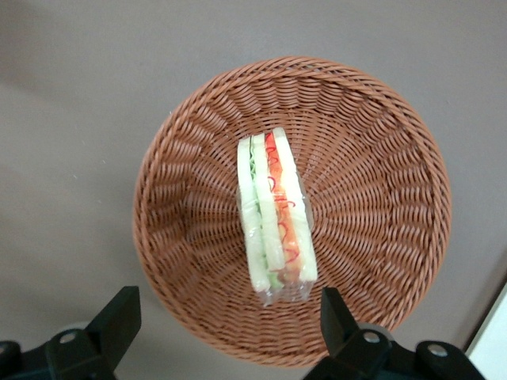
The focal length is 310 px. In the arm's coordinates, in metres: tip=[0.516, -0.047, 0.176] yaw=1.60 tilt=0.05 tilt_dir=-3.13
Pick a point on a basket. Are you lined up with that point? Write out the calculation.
Basket: pixel (367, 154)
Spot straight below the gripper: (243, 227)
Gap right in the picture ≈ 0.128 m
Gap up in the picture ≈ 0.073 m
Picture right, in the arm's axes = (cos(yaw), sin(yaw)) = (cos(1.60), sin(1.60)) = (-0.029, 1.000)
Picture up, in the arm's axes = (-sin(yaw), cos(yaw)) = (-1.000, -0.029)
Move = gap right × picture right + gap up × picture up = 0.128 × (-0.029, 1.000) + 0.073 × (-1.000, -0.029) = (-0.077, 0.126) m
New position = tip + move = (0.516, -0.047) + (-0.077, 0.126) = (0.439, 0.079) m
Length of the move = √((-0.077)² + 0.126²) = 0.148 m
Lined up (within 0.02 m)? 0.148 ≥ 0.02, so no
